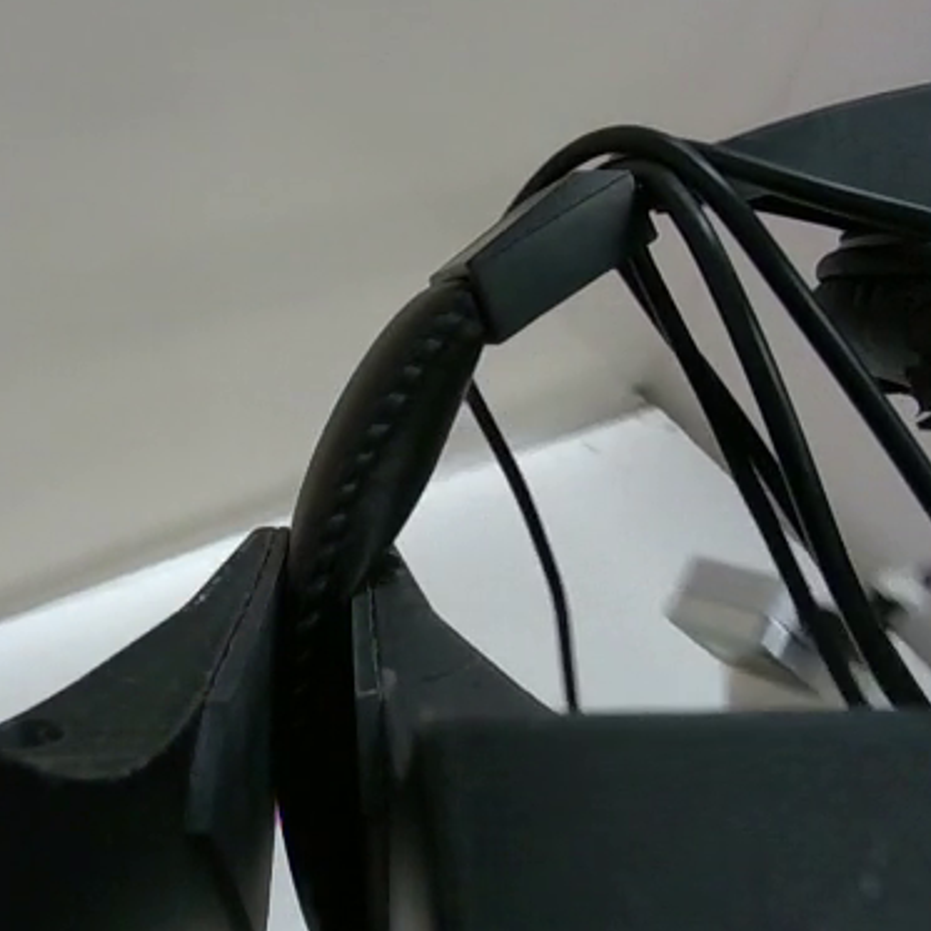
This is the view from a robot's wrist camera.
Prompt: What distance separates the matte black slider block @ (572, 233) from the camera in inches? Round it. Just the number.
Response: 5

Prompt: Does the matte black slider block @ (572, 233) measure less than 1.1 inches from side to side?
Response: Yep.

